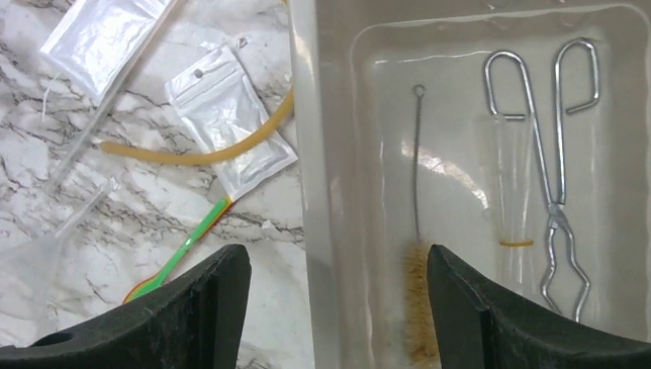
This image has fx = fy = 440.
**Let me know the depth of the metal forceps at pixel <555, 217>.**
It's roughly 11.9 in from the lens.

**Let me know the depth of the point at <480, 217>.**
It's roughly 12.1 in from the lens.

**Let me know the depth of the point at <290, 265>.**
It's roughly 13.0 in from the lens.

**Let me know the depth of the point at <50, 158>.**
It's roughly 13.7 in from the lens.

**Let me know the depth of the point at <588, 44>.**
It's roughly 11.3 in from the lens.

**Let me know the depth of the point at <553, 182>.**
It's roughly 11.8 in from the lens.

